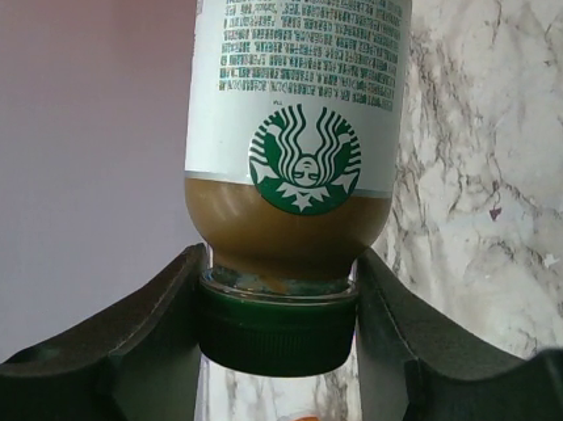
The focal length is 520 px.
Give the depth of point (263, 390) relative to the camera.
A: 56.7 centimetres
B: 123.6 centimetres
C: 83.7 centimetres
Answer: A
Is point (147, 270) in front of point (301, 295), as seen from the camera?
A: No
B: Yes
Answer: A
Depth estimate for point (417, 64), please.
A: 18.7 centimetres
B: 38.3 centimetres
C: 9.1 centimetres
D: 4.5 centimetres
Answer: B
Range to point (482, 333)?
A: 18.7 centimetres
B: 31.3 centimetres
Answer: B
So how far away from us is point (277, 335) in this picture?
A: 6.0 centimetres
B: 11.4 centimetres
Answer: B
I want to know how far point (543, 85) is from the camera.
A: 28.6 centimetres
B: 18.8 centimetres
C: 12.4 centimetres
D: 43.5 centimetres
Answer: A
